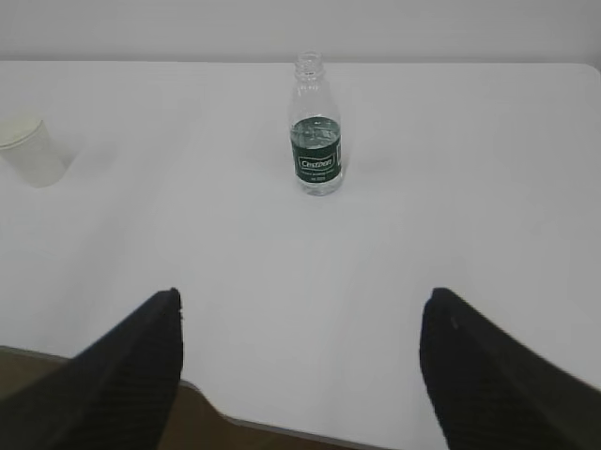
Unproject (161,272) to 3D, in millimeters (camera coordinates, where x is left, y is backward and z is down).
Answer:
(156, -509, 71)

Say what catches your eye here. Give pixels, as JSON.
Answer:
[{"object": "upright Nongfu Spring water bottle", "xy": [315, 127]}]

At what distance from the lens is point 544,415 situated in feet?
0.216

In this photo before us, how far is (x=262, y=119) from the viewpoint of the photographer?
68.7 centimetres

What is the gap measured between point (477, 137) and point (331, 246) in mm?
261

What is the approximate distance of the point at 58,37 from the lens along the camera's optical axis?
86.3cm

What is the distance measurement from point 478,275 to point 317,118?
23.3 cm

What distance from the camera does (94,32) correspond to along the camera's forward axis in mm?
841

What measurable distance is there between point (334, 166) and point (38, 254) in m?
0.364

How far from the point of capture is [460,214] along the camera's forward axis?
0.524 meters

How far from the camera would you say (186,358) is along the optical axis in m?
0.435

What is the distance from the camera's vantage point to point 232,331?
1.476 feet

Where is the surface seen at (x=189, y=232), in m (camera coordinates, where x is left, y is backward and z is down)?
(0.134, -0.547, 0.029)

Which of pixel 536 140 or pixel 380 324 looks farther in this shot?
pixel 536 140

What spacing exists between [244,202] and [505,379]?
508mm

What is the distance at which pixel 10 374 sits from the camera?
1.450 feet

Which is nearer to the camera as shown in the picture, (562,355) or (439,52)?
(562,355)

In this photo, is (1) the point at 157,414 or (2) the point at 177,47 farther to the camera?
(2) the point at 177,47
